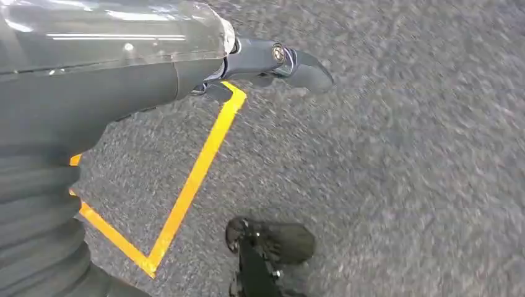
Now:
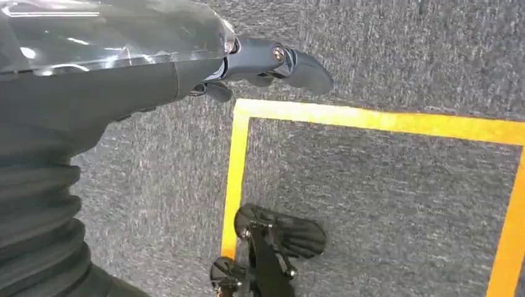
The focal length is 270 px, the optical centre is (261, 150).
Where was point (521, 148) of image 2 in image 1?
moved
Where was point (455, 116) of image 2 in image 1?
moved
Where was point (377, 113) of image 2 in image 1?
moved
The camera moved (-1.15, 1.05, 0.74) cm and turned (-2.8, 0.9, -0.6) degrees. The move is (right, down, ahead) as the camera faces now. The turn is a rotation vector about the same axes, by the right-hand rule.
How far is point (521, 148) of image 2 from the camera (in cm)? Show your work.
Match in image 1: it moved, so can't triangulate
Depth: about 23.1 cm
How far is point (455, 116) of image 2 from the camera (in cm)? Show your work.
Match in image 1: it moved, so can't triangulate
Depth: about 24.9 cm
